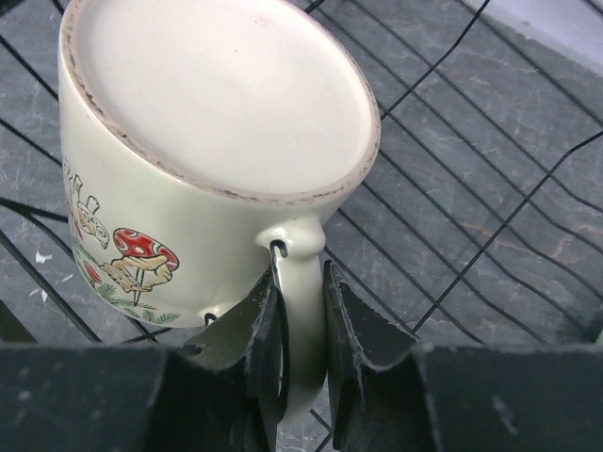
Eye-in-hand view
what depth is the point at (x=143, y=96) at
Report lengths in cm. Tell me briefly.
Somewhere near 11.0 cm.
What's the straight distance from the point at (x=448, y=289) over to the point at (x=325, y=139) in cm? Tell me briefly.
approx 20.2 cm
Is it the point at (x=233, y=314) or the point at (x=325, y=139) that's closer to the camera? Answer in a sentence.
It's the point at (x=233, y=314).
Of the point at (x=121, y=185) and the point at (x=40, y=297), which sits deeper in the scene? Answer in a sentence.
The point at (x=40, y=297) is more distant.
Find the distance between the point at (x=233, y=314) and the point at (x=584, y=293). Report lengths in cm. Tell me briefly.
Just about 31.0 cm.
In this picture, how far from the camera is the point at (x=584, y=293) in cm? Tell me briefly.
30.1 cm, roughly.
Please report the distance between the lens and the point at (x=448, y=289). Report lengths in cm. Answer in a sentence.
It's roughly 29.0 cm from the lens.
Between the point at (x=40, y=297) and the point at (x=143, y=96), how far is it in cm? Answer in a sentence.
The distance is about 22.4 cm.
